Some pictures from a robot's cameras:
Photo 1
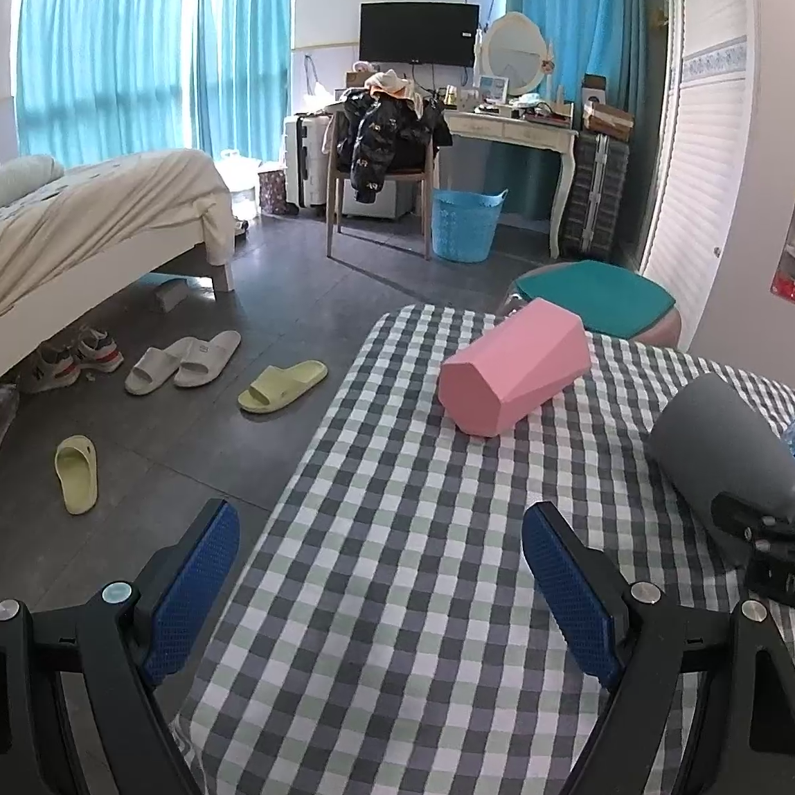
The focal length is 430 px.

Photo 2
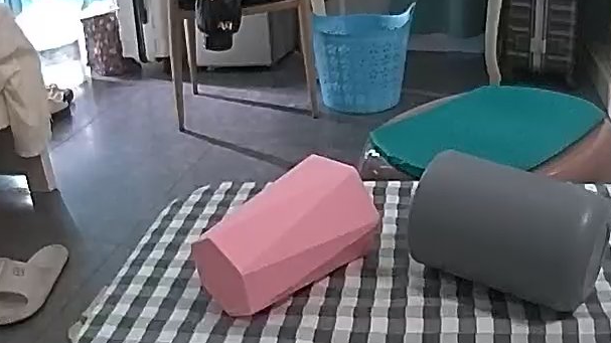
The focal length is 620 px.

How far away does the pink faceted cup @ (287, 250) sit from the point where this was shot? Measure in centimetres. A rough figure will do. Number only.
33
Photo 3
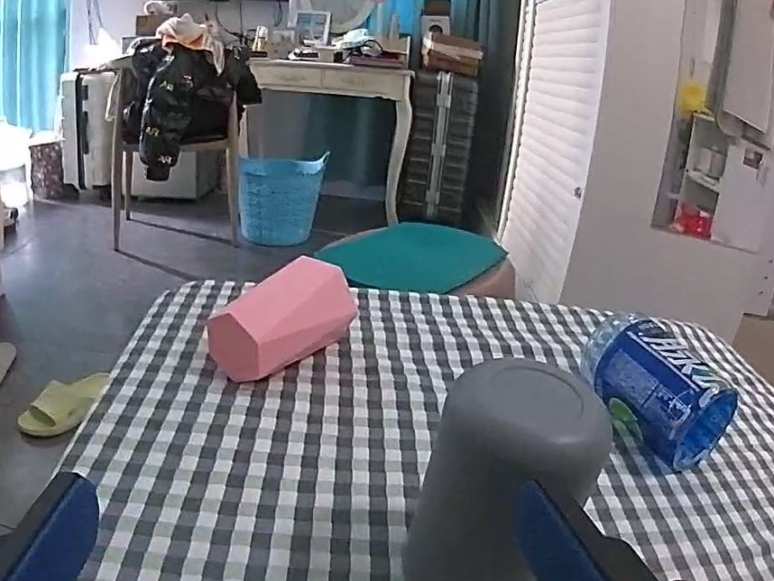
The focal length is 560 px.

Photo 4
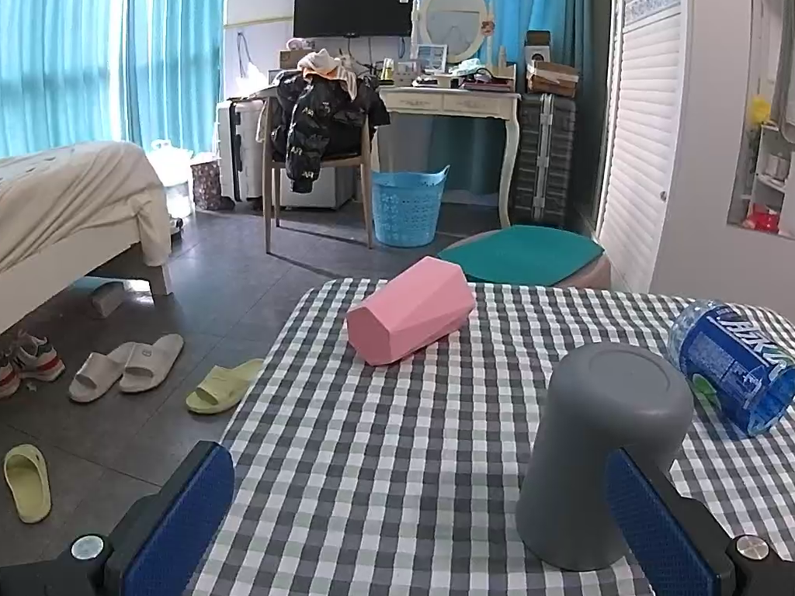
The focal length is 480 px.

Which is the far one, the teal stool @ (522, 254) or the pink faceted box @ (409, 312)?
teal stool
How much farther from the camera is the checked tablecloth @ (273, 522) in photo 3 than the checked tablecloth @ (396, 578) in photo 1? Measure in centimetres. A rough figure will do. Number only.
8
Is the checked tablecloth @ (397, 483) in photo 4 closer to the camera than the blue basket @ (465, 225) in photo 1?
yes
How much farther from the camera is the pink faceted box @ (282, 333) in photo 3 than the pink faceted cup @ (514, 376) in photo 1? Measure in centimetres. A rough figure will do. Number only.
12
